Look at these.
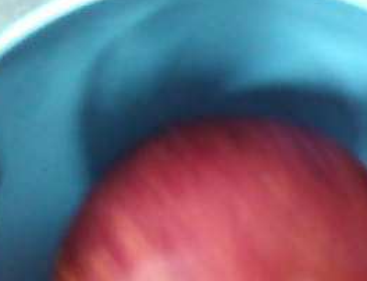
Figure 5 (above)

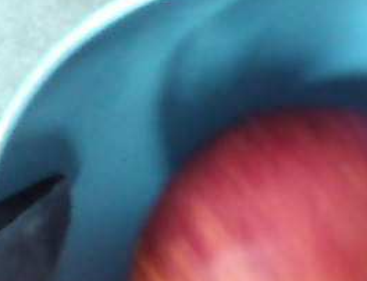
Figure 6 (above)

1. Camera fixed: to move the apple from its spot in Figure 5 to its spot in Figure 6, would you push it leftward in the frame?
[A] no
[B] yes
A
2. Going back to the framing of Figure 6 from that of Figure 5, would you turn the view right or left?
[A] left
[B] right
A
